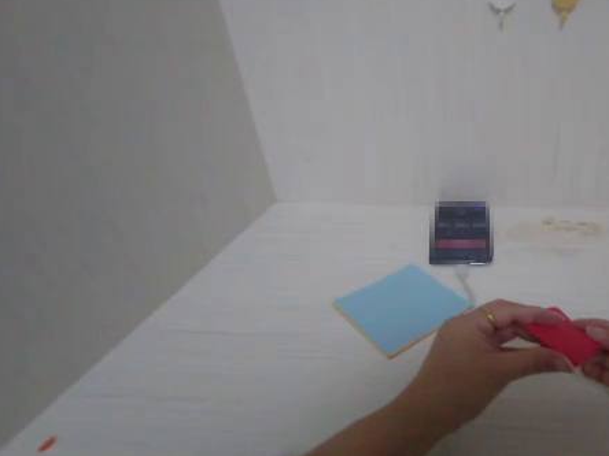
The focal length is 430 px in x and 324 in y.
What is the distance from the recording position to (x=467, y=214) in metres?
0.569

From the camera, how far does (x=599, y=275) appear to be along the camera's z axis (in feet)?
1.389

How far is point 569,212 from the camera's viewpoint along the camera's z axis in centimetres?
55.1

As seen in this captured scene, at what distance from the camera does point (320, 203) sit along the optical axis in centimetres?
69.2

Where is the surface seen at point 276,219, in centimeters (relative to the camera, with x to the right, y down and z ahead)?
(-3.4, -1.8, 67.9)

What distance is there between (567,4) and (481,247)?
39.5 centimetres

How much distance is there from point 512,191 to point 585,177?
10.8 centimetres

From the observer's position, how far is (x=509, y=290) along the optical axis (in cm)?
44.4

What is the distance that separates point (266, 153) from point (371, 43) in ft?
0.872

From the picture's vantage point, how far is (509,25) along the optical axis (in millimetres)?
402

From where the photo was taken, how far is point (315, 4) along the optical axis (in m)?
0.469

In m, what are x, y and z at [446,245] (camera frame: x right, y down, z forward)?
(0.172, 0.034, 0.528)

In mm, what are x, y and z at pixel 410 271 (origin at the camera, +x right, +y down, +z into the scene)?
(119, 69, 505)

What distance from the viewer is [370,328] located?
0.448 metres

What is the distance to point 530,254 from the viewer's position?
48.6 cm
